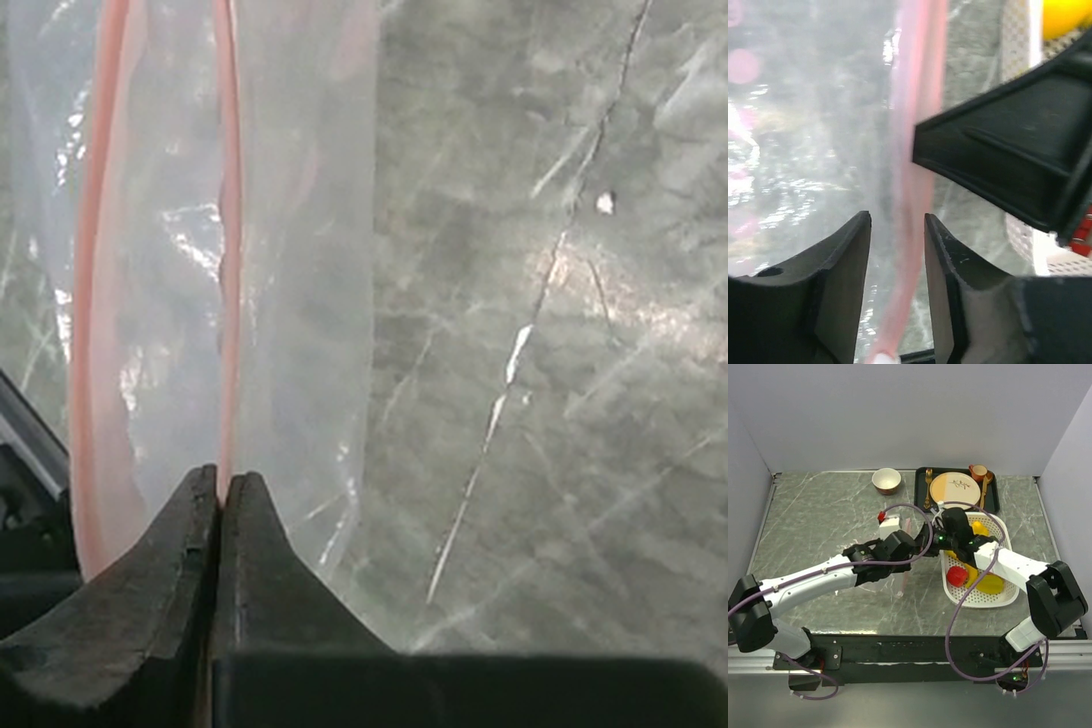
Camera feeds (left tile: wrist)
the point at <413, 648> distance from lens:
328 mm
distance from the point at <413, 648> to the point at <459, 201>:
158 mm
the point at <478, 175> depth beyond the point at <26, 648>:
206 mm
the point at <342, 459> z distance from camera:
338 mm
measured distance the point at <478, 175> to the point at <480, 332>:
48 mm
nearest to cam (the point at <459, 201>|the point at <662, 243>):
The point at <662, 243>
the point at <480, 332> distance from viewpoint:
287 mm
